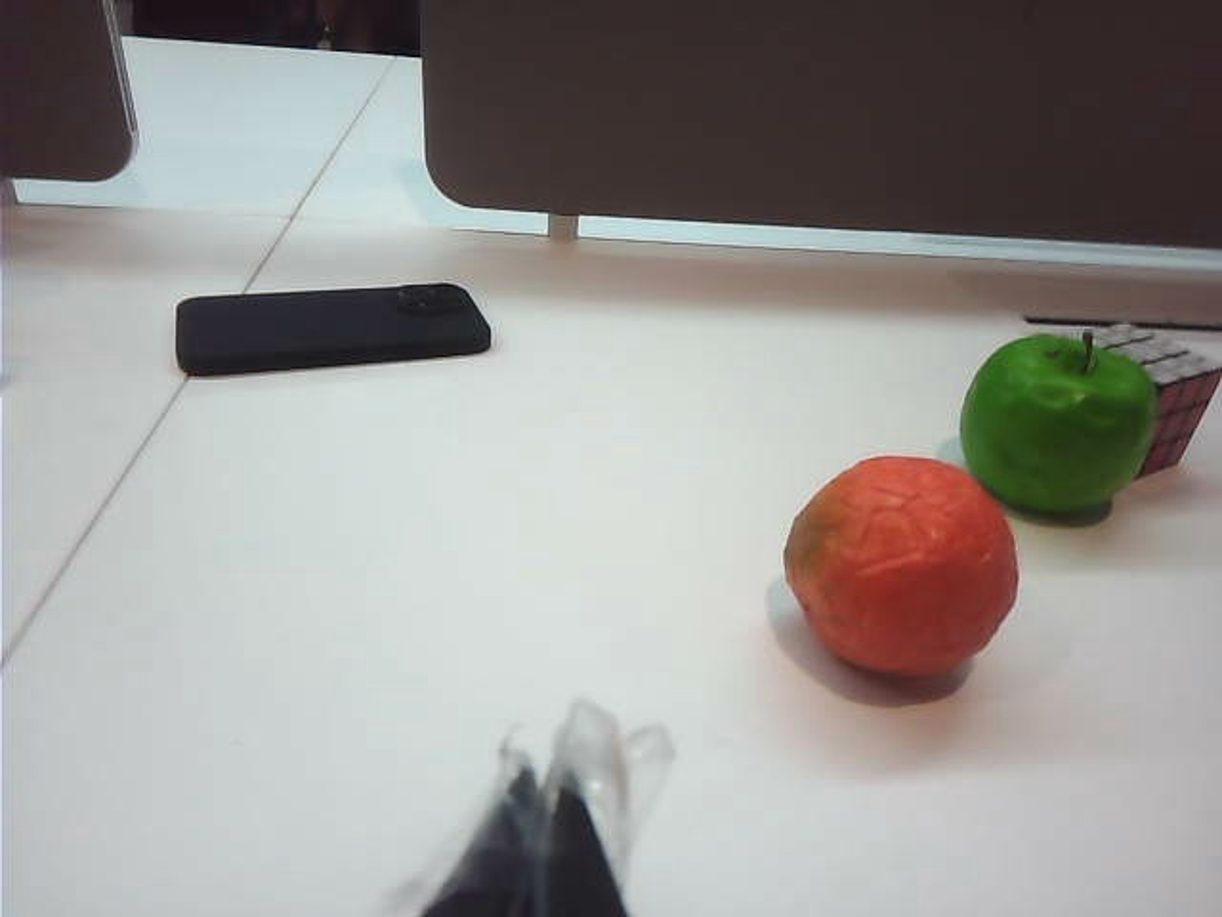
After swapping the green apple with the black phone, is the green apple on the right or left side of the black phone, as seen by the camera?
left
If the two objects were actually the same size, which would look bigger in the image, the orange-red fruit at pixel <902, 562> or the black phone?
the orange-red fruit
Using a camera frame where z increases straight out from the lens, is the z value of the black phone smaller than that of the orange-red fruit at pixel <902, 562>?
no
Suppose the picture is mirrored left-to-right. Is the black phone then to the right or left of the green apple?
right
Turn the image a quarter turn counterclockwise. Which of the orange-red fruit at pixel <902, 562> or the green apple would then be further left?
the green apple
